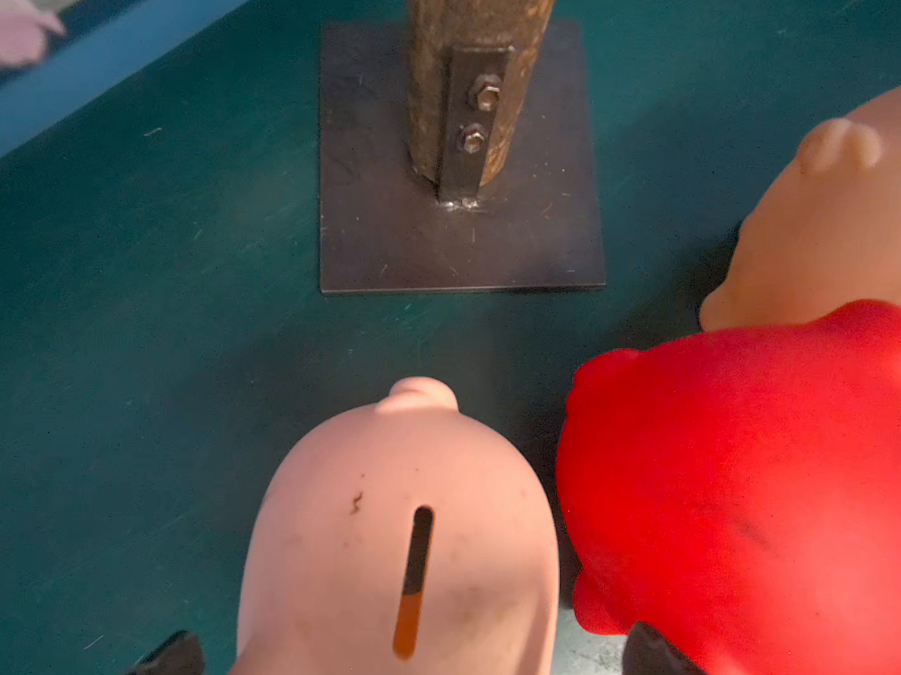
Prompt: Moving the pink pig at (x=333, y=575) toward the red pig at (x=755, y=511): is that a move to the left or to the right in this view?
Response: right

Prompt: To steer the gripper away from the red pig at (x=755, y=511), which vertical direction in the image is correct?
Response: down

